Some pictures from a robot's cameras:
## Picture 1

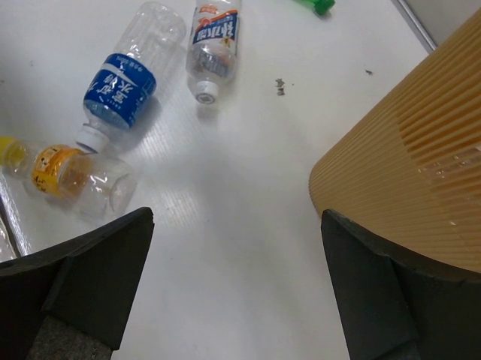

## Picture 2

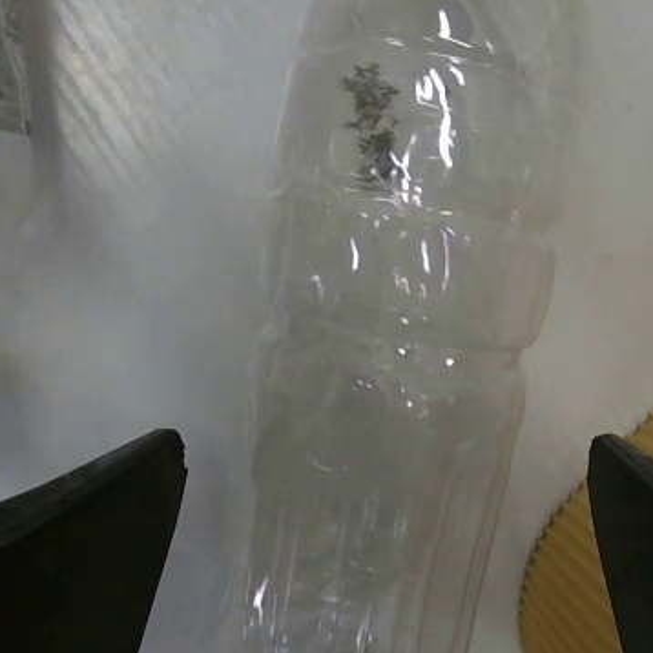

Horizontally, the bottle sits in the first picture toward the left.
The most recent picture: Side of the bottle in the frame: right.
